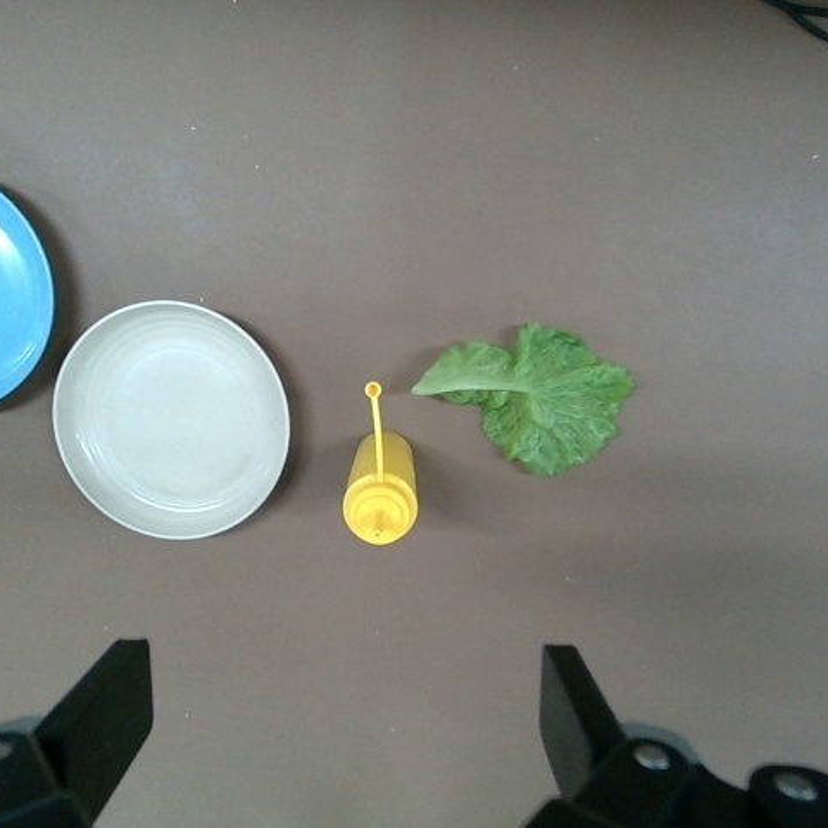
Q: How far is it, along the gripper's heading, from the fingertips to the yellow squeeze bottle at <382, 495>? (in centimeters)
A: 25.2 cm
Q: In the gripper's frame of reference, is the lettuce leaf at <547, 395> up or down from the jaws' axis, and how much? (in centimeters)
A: 3.3 cm up
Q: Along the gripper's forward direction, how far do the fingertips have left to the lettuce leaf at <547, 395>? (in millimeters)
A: 372 mm
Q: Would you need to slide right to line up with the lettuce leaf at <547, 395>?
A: yes
